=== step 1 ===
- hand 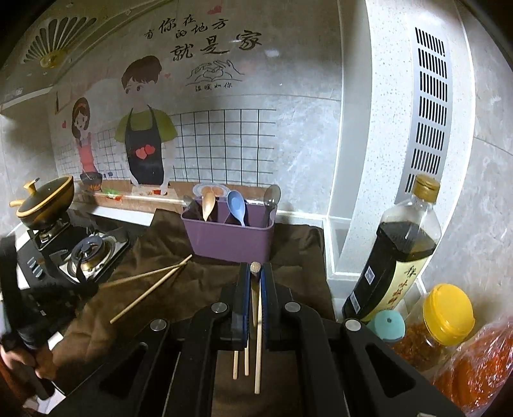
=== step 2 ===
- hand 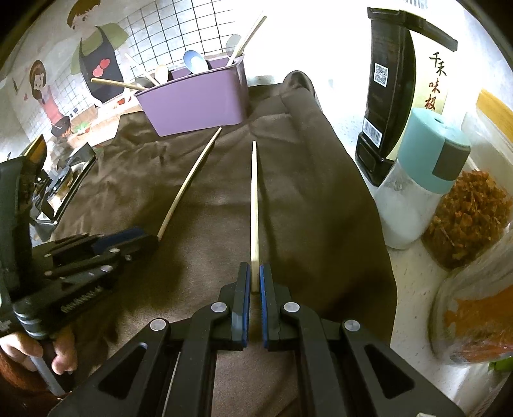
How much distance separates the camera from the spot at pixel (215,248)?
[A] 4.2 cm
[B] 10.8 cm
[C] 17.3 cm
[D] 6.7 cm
C
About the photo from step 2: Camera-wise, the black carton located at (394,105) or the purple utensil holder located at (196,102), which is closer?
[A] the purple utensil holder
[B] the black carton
B
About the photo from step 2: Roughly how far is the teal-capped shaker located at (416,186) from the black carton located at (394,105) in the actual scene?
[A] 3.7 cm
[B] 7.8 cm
B
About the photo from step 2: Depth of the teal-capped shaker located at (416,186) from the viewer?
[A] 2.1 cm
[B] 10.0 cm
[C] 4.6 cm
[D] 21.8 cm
B
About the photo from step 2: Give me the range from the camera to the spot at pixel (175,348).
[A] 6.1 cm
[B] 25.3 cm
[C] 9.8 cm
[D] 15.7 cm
A
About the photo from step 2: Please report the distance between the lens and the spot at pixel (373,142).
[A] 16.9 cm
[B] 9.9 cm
A
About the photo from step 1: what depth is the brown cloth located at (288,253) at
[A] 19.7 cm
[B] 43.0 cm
B
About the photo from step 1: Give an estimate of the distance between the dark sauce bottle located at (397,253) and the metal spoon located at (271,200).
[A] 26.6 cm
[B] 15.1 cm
A
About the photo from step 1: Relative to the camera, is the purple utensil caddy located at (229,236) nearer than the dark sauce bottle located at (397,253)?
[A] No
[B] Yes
A
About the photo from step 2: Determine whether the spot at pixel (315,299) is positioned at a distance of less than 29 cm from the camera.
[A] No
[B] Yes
B
